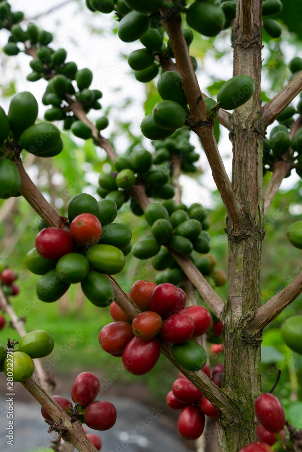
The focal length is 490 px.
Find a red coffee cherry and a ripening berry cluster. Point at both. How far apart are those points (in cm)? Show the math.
Red coffee cherry: pixel (141, 355), depth: about 17.2 cm
Ripening berry cluster: pixel (156, 328), depth: about 17.2 cm
Gap across the image: about 1.1 cm
Depth gap = 17.2 - 17.2 = 0.0 cm
Total distance = sqrt(gap across the image^2 + depth gap^2) = sqrt(1.1^2 + 0.0^2) = 1.1 cm
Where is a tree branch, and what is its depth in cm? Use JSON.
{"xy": [202, 118], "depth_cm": 17.1}
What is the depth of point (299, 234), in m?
0.185
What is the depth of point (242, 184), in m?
0.211
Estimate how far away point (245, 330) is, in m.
0.189
